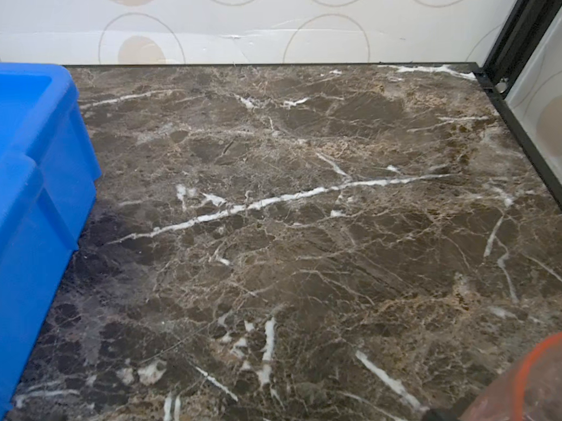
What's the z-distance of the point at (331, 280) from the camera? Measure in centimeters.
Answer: 25.3
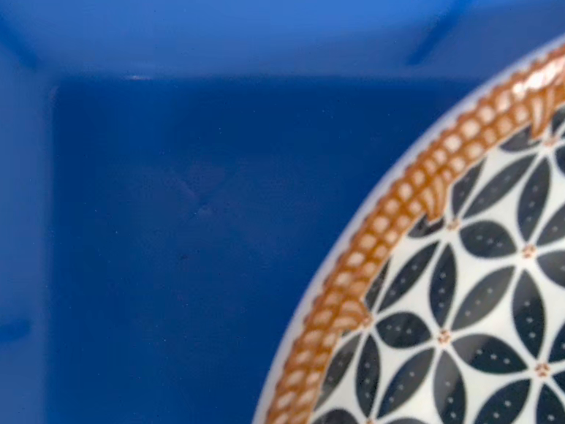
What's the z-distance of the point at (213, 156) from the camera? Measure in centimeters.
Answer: 13.0
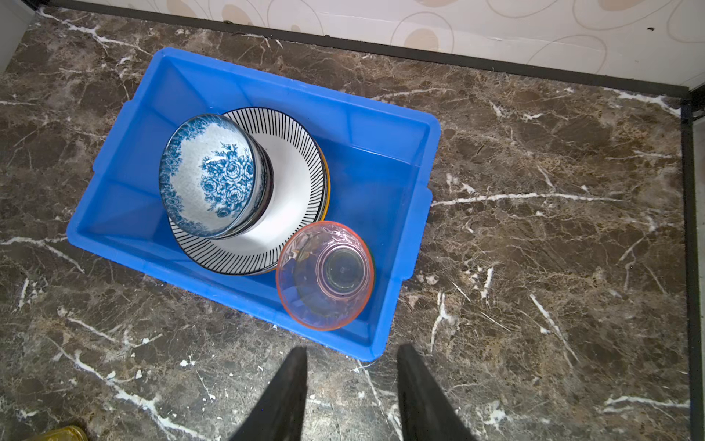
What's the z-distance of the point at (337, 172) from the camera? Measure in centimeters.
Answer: 36.0
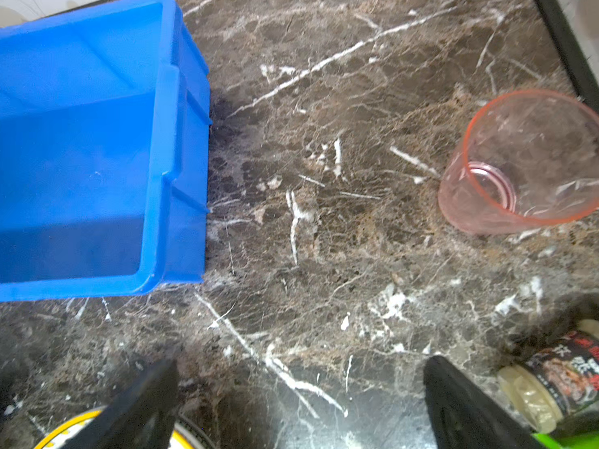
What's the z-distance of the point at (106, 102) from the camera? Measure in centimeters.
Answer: 33.8
